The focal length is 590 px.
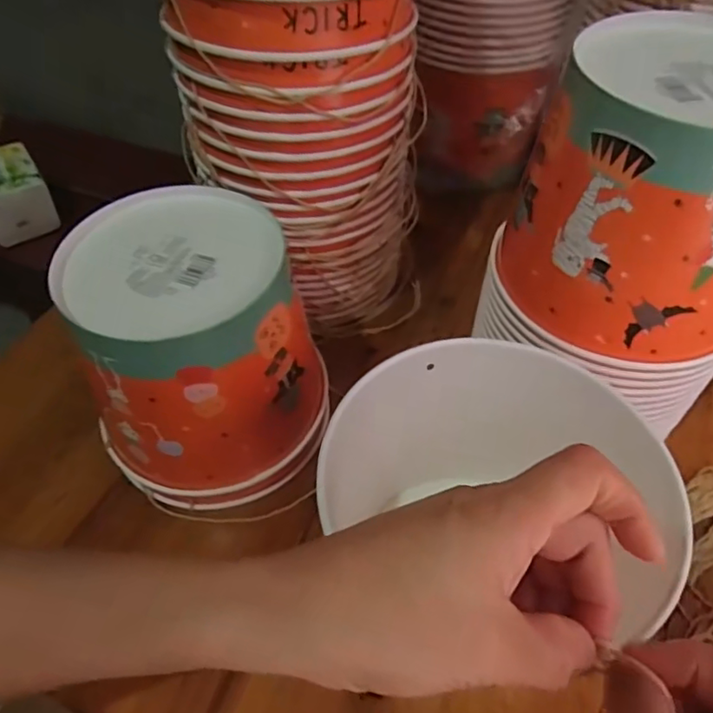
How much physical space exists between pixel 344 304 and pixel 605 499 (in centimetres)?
31.6

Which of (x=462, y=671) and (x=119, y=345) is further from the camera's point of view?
(x=119, y=345)

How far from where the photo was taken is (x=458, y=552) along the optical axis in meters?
0.18

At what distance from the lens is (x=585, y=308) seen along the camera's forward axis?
328 millimetres

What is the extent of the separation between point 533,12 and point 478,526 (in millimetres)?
465

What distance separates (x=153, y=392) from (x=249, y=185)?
166mm

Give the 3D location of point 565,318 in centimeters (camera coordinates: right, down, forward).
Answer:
(12.1, -2.2, 34.0)

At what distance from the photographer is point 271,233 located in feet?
1.13

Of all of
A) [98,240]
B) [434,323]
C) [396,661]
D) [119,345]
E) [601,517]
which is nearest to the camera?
[396,661]

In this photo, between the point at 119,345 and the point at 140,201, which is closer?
the point at 119,345

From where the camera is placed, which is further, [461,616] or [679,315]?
[679,315]

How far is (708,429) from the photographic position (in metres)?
0.44

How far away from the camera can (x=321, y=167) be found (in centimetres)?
40.2

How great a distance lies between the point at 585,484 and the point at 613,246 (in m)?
0.15

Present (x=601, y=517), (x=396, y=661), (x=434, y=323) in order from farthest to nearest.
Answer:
(x=434, y=323) > (x=601, y=517) > (x=396, y=661)

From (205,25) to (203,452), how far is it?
9.90 inches

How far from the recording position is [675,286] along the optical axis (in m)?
0.30

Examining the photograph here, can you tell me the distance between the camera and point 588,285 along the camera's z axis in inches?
12.62

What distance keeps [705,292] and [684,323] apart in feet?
0.07

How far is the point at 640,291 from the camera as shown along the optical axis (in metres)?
0.31

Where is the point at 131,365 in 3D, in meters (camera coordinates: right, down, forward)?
(-0.119, 0.005, 0.311)

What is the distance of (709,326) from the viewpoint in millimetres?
323

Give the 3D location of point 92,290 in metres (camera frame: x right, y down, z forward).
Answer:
(-0.149, -0.037, 0.331)
